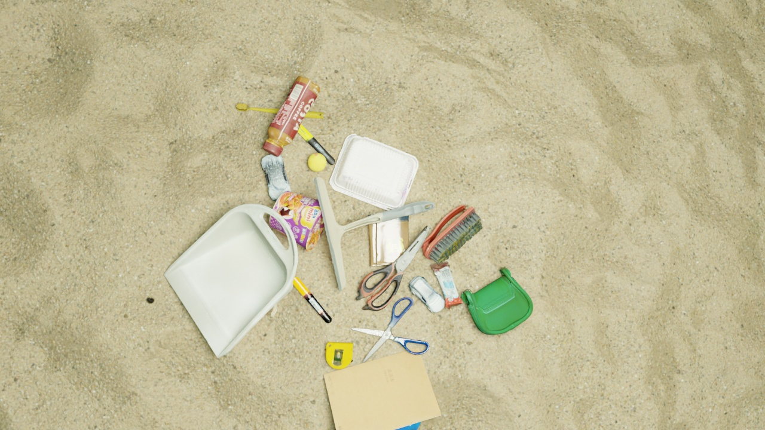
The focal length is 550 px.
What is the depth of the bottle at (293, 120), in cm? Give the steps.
Edge pixels: (310, 81), (269, 153)
Actual size ≈ 17.7 cm
Size in the image = √((310 - 269)² + (153 - 81)²) = 83 px
Depth = focal length × actual size / size in the image = 550 × 17.7 / 83 = 117.3 cm
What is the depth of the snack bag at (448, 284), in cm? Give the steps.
Edge pixels: (439, 263), (454, 305)
Actual size ≈ 9.9 cm
Size in the image = √((454 - 439)² + (305 - 263)²) = 45 px
Depth = focal length × actual size / size in the image = 550 × 9.9 / 45 = 121.0 cm
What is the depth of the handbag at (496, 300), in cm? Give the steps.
Edge pixels: (473, 322), (524, 290)
Actual size ≈ 12.9 cm
Size in the image = √((524 - 473)² + (322 - 290)²) = 60 px
Depth = focal length × actual size / size in the image = 550 × 12.9 / 60 = 118.2 cm
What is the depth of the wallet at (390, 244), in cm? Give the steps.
Edge pixels: (389, 220), (389, 264)
Actual size ≈ 9.5 cm
Size in the image = 264 - 220 = 44 px
Depth = focal length × actual size / size in the image = 550 × 9.5 / 44 = 118.8 cm
